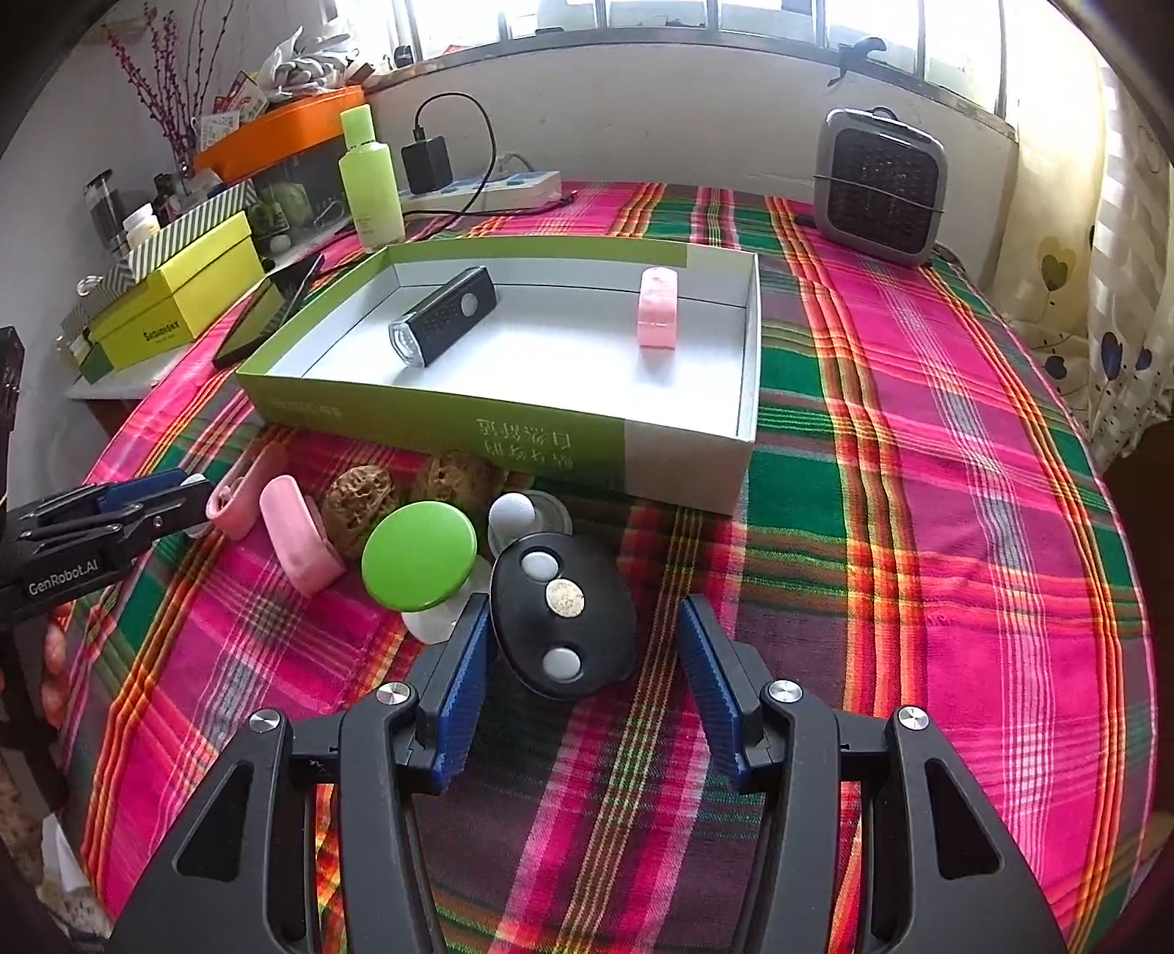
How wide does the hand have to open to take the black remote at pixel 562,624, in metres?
About 0.035 metres.
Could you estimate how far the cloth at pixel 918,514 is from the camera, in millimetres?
That's 138 millimetres.
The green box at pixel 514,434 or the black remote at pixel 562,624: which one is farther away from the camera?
the green box
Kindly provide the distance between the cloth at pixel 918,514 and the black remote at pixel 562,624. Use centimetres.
13.9 centimetres or so.
